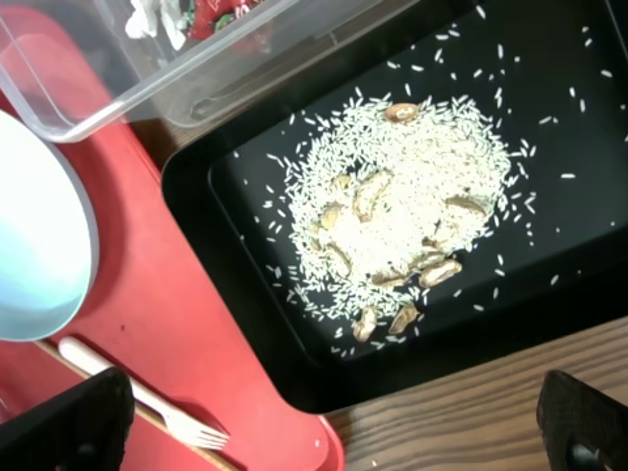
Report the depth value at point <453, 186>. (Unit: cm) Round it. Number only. 24
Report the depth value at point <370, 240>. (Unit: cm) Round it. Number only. 27
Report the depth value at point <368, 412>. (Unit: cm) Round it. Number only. 31
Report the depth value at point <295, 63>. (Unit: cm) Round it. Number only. 25
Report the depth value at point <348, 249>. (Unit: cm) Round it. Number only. 27
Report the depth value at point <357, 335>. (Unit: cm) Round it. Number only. 29
